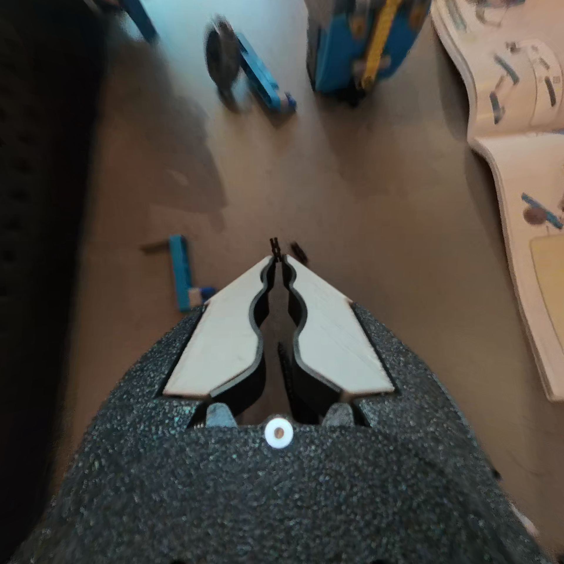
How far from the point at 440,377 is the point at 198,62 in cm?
30.8

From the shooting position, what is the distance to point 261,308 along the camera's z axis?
10.3 centimetres

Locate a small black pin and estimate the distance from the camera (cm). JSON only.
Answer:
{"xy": [275, 247], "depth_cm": 16.0}

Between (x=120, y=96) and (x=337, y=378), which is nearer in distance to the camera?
(x=337, y=378)

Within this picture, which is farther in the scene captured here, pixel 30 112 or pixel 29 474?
pixel 30 112

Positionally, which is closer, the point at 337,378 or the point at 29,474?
the point at 337,378

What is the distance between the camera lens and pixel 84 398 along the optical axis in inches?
6.08

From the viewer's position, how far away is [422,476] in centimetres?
4.5

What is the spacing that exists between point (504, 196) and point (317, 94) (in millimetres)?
160

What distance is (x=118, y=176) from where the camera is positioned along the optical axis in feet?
0.607

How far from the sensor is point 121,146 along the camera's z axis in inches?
7.47

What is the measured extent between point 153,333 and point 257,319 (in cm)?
10.0

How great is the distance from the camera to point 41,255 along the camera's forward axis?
0.514 feet

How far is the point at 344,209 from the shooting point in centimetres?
17.6

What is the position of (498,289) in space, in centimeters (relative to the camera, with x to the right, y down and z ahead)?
(14.8, 0.5, 16.2)

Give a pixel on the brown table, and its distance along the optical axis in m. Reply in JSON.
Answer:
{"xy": [366, 213], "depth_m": 0.175}

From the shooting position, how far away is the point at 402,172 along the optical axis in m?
0.180

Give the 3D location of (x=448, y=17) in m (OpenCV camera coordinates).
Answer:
(0.139, -0.222, 0.198)

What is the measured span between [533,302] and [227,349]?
0.656ft
